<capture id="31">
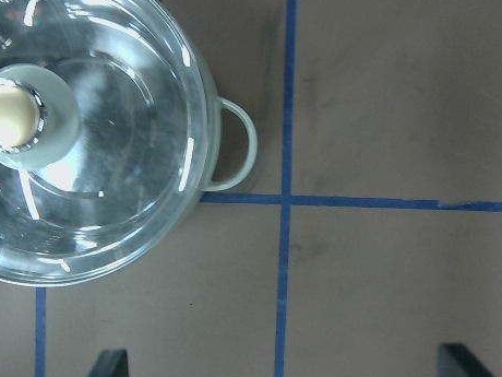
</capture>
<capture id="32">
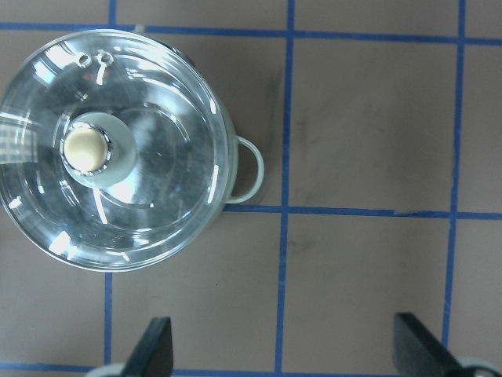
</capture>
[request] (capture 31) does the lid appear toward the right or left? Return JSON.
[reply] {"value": "left"}
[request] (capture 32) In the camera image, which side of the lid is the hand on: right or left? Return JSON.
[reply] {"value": "right"}
